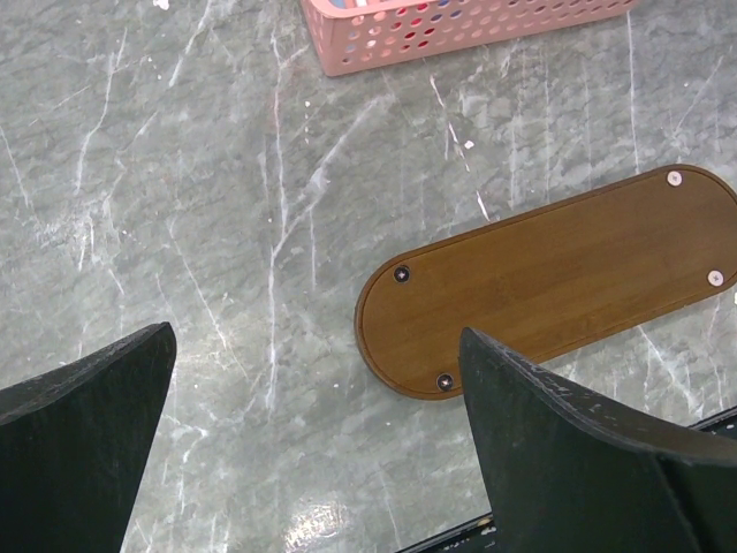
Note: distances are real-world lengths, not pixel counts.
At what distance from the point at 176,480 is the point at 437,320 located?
20.1 cm

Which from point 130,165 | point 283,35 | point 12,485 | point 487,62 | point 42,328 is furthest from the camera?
point 487,62

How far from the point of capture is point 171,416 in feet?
1.06

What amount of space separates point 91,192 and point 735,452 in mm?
373

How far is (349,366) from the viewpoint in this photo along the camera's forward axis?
34.8 centimetres

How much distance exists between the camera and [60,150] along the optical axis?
338 millimetres

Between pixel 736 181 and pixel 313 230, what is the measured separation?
35.1 cm

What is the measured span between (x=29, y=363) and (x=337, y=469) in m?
0.22

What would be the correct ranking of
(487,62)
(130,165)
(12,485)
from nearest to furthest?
(12,485) < (130,165) < (487,62)

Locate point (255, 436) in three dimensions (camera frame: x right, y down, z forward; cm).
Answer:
(-7.7, 10.7, 32.9)

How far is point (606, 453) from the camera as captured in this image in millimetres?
71

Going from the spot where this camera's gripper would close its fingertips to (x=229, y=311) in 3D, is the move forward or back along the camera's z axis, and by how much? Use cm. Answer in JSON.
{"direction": "forward", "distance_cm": 19.1}

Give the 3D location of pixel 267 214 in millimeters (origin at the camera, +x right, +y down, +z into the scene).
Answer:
(-73, -45, 356)

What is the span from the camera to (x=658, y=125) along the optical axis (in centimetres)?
42.3

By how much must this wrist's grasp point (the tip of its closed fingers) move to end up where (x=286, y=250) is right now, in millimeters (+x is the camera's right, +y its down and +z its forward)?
(-43, -37, 205)

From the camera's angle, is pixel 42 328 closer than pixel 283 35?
Yes

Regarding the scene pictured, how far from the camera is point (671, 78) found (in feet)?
1.42

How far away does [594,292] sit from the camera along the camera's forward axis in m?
0.36

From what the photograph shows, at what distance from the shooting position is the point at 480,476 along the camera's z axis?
0.35 m

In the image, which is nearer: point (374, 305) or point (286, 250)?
point (374, 305)

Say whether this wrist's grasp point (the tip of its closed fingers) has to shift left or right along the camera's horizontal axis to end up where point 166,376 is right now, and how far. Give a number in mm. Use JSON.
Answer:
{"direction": "left", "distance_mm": 43}

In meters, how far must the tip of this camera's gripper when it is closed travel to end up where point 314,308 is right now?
0.20

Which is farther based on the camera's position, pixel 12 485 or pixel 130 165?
pixel 130 165

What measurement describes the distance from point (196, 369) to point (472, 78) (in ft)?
1.00

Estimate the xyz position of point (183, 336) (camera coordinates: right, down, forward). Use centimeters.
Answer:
(-12.7, 4.1, 33.2)

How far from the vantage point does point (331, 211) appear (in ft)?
1.19

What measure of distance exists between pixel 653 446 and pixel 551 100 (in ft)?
1.30
